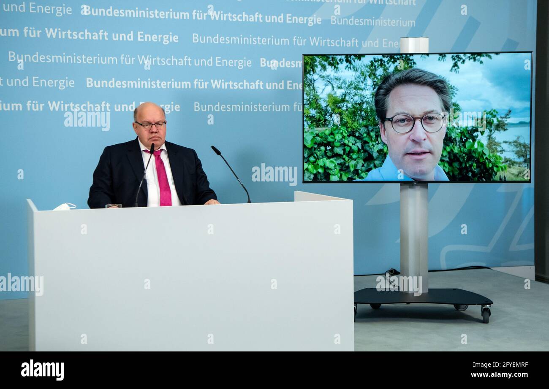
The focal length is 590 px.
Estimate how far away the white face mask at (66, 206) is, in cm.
259.2
